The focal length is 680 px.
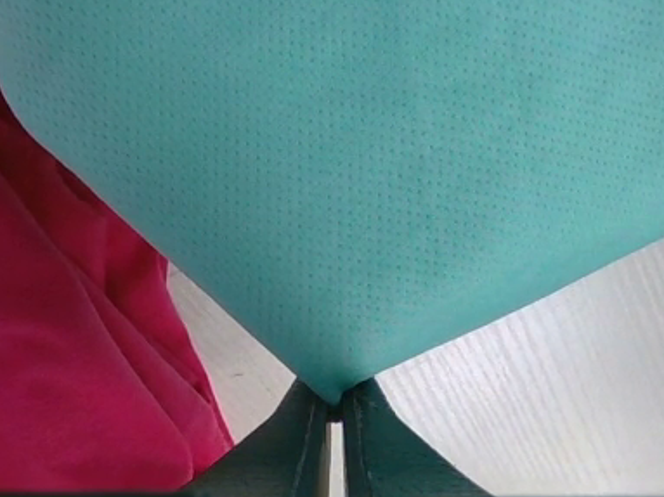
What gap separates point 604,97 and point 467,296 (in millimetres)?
44

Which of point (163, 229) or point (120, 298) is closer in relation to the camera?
point (163, 229)

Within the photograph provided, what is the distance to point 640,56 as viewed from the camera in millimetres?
126

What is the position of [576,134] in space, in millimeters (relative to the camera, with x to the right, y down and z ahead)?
(45, -21, 126)

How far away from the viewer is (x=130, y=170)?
0.365 ft

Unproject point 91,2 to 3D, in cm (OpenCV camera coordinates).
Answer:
(-3.7, -3.8, 10.7)

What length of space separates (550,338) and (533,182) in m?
0.143

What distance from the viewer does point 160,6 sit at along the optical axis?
108 millimetres

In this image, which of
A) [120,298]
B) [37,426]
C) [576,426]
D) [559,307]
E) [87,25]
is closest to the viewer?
[87,25]

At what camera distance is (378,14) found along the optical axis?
113 millimetres

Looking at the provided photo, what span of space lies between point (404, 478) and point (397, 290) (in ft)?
0.150

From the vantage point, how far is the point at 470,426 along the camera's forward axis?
0.854 feet

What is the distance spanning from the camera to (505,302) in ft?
0.444

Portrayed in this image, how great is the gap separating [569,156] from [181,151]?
0.070 m

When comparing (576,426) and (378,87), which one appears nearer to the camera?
(378,87)

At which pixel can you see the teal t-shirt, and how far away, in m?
[392,94], 0.115 m

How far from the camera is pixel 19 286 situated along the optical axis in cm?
14.4

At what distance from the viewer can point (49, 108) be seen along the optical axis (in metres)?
0.109
